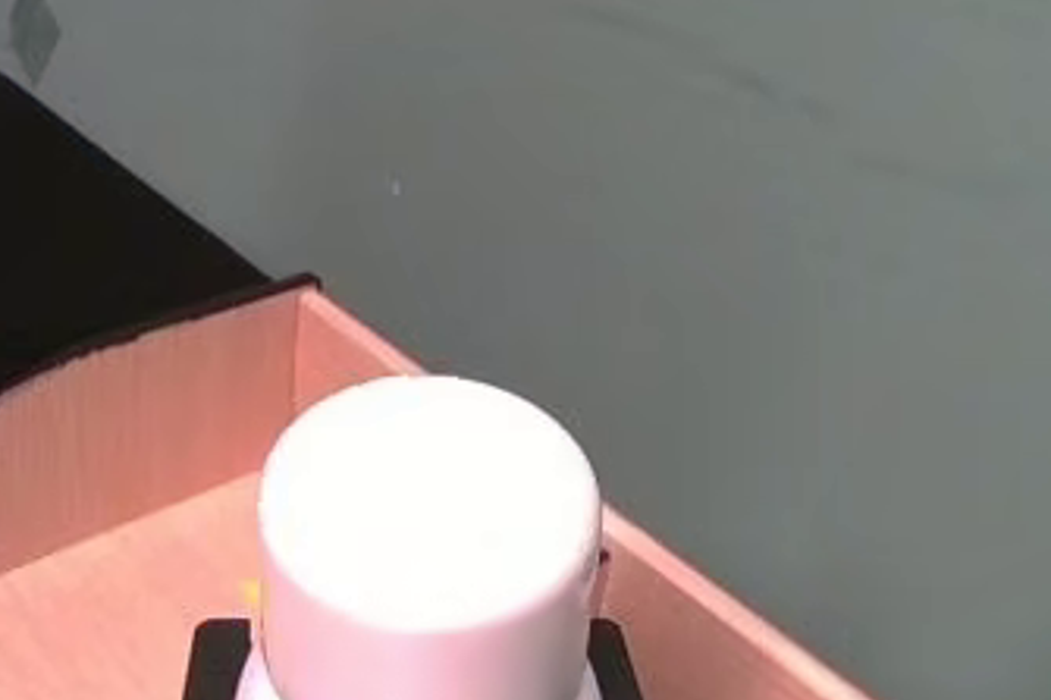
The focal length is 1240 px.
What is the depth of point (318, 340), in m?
0.316
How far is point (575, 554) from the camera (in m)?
0.119
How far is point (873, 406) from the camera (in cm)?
35.7
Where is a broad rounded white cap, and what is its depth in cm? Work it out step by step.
Position in the image: (431, 510)
Edges: (265, 574), (594, 574)
Span in pixels = 594 − 265 = 329 px
Actual span ≈ 3.2 cm
Depth = focal length × actual span / span in pixels = 1240 × 3.2 / 329 = 12.1 cm
